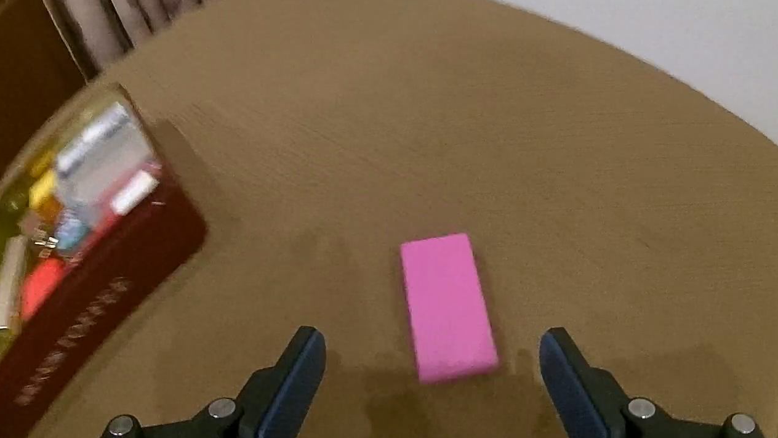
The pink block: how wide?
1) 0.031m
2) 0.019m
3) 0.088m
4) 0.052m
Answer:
1
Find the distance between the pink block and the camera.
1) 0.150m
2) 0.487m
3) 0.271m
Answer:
1
